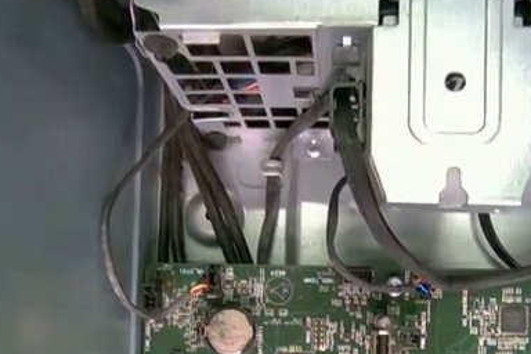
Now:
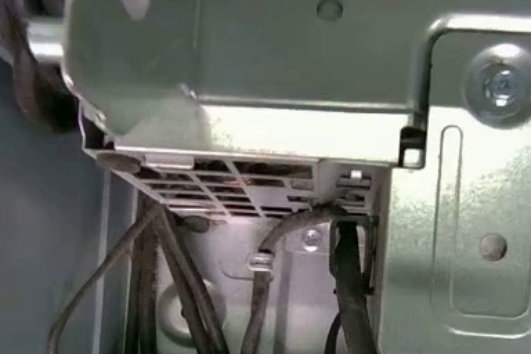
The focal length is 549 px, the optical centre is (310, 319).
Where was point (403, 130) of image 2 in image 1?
[380, 0]
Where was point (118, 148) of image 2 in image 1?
[161, 27]
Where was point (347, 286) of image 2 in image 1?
[345, 131]
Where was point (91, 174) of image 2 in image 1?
[129, 88]
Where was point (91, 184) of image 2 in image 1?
[129, 97]
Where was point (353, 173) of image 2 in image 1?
[344, 40]
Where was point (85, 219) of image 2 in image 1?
[125, 125]
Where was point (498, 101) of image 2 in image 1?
out of view
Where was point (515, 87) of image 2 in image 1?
out of view
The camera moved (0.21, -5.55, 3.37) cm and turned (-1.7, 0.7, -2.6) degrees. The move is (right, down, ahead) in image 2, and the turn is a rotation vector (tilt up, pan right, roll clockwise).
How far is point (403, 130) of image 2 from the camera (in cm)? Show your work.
In image 1: (380, 0)
Lens distortion: small
With the camera's turn undone = (380, 0) rotated by (1.7, -0.7, 2.6) degrees = (389, -18)
Disparity in y = -18 - 130 = -148 px
Pixels from centre = -18 - 319 = -337 px
Depth = (focal length * move down - pixels from centre * move ahead) / disparity = (549 * (-5.55) - (-337) * 3.37) / (-148) = (-3046.95 - (-1135.69)) / (-148) = -1911.26 / (-148) = 12.9 cm
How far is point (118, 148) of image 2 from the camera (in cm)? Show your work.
In image 1: (161, 27)
Lens distortion: small
With the camera's turn undone = (161, 27) rotated by (1.7, -0.7, 2.6) degrees = (165, -2)
Disparity in y = -2 - 148 = -150 px
Pixels from centre = -2 - 319 = -321 px
Depth = (focal length * move down - pixels from centre * move ahead) / disparity = (549 * (-5.55) - (-321) * 3.37) / (-150) = (-3046.95 - (-1081.77)) / (-150) = -1965.18 / (-150) = 13.1 cm
